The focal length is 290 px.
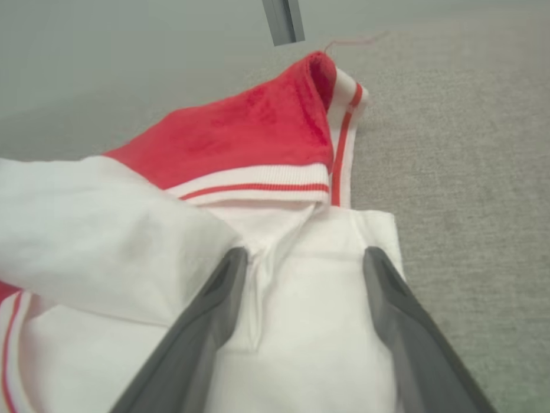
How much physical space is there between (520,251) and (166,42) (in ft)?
2.462

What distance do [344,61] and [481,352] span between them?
0.692ft

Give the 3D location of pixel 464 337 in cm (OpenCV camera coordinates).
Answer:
(5.3, 3.7, 7.5)

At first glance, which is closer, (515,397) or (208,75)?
(515,397)

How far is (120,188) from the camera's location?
98mm

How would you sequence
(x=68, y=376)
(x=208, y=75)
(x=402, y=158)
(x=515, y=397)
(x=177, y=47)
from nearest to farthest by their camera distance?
(x=515, y=397) < (x=68, y=376) < (x=402, y=158) < (x=208, y=75) < (x=177, y=47)

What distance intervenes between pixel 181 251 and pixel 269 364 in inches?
1.67

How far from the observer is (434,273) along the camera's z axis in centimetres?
8.9

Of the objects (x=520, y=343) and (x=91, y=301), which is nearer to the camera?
(x=520, y=343)

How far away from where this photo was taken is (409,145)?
13.2 centimetres

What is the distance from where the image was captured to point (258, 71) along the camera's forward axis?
248 mm

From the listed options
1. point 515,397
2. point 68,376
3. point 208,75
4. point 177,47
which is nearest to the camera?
point 515,397

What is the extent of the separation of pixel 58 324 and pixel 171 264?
0.162 ft

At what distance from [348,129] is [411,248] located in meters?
0.069

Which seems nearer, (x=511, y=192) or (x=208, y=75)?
(x=511, y=192)

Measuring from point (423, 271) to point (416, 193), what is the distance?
0.035 meters

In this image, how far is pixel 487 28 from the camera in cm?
20.5

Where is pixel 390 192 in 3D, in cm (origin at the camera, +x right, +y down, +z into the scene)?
(4.7, -0.6, 11.6)

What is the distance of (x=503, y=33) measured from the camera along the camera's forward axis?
0.629 ft

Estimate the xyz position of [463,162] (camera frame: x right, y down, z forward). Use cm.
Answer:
(7.8, -1.9, 11.6)

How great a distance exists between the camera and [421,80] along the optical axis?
0.563ft

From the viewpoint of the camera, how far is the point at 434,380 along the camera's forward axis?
0.057 m

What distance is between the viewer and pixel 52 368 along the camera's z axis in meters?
0.090
